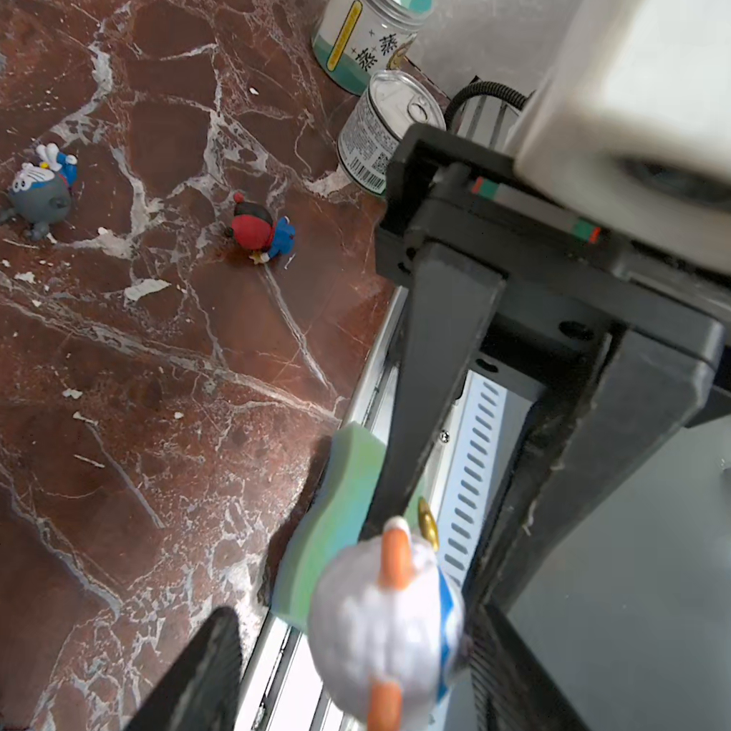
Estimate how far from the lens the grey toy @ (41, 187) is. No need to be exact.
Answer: 26 centimeters
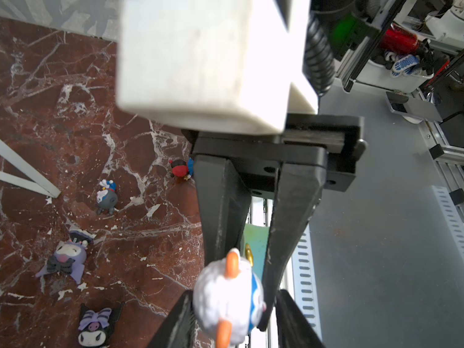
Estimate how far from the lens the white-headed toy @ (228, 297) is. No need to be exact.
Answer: 8 centimeters
